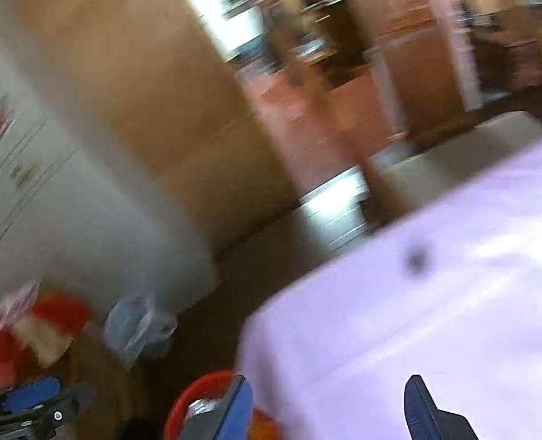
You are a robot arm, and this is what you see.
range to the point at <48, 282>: 118 centimeters
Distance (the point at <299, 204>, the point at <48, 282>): 124 centimeters
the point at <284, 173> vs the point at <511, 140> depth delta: 110 centimeters
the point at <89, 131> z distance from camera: 111 centimeters
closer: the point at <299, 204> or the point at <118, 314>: the point at <118, 314>
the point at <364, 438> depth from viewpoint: 18 centimeters
